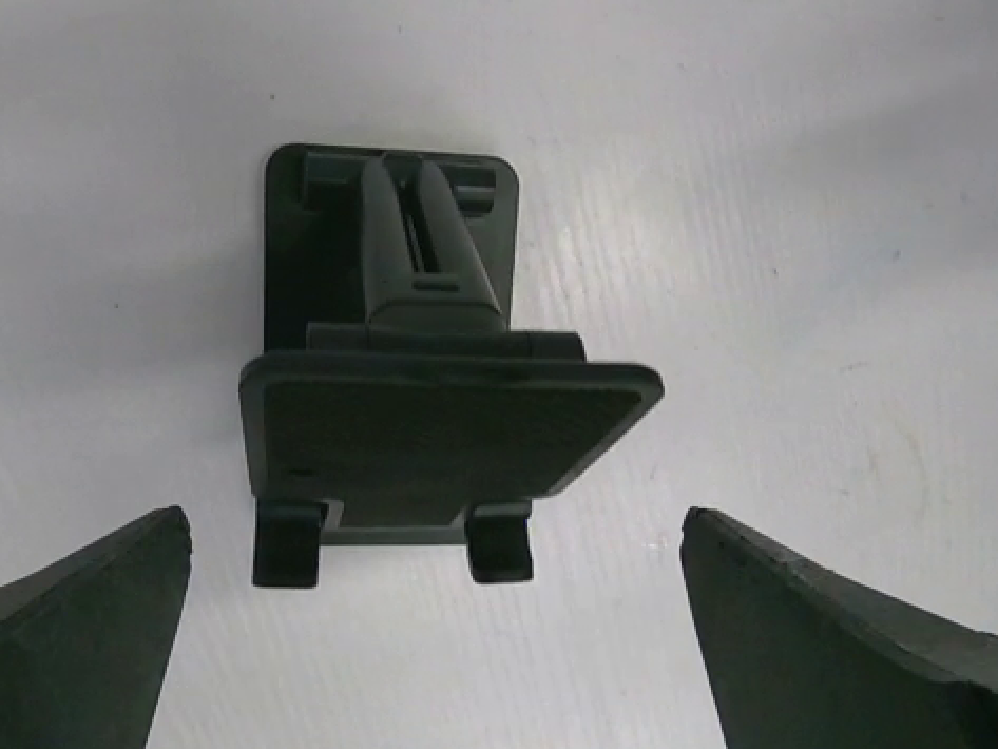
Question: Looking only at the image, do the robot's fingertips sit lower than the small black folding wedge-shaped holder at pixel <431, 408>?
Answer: yes

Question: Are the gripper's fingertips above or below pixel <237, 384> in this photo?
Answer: below

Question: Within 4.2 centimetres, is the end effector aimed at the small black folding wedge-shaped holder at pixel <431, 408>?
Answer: yes

